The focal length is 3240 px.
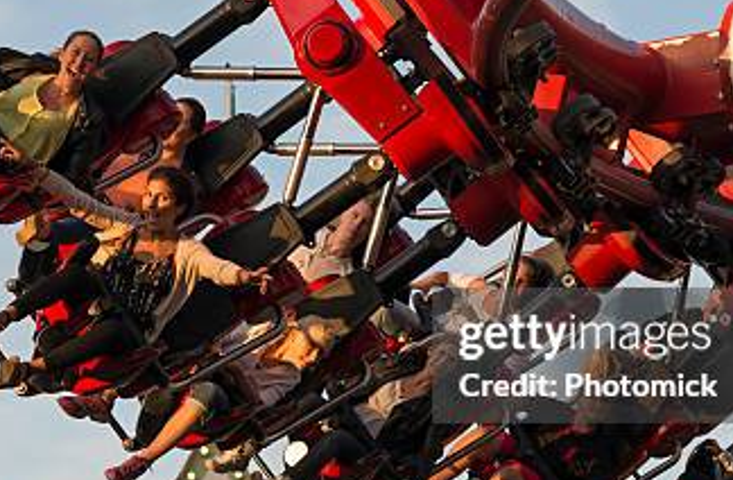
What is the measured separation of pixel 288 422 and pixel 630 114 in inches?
154

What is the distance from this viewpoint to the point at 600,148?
603 inches

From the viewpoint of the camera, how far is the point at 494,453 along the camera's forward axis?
66.9 ft

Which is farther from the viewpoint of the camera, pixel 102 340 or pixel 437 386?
pixel 437 386

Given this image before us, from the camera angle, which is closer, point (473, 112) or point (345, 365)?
point (473, 112)

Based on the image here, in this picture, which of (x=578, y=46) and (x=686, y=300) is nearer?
(x=578, y=46)

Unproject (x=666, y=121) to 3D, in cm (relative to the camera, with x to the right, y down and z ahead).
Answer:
(139, -55, 1508)

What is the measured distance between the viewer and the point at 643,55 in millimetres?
15072

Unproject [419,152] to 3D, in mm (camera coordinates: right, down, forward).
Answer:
(255, -418, 15550)

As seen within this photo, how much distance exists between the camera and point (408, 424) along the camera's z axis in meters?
19.7

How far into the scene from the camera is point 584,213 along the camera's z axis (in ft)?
51.0

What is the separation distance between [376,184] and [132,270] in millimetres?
1381

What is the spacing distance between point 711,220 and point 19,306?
3.58 meters

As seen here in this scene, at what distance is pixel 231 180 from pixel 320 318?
3.19 ft

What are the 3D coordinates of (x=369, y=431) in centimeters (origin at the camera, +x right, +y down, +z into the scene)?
(2, 117, 1981)

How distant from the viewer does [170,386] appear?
17681 mm

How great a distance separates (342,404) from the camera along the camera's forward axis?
1757 centimetres

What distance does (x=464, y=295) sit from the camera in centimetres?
2086

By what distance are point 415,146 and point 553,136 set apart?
970 mm

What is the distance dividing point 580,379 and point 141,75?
3958 millimetres

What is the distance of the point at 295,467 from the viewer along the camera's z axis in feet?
64.9
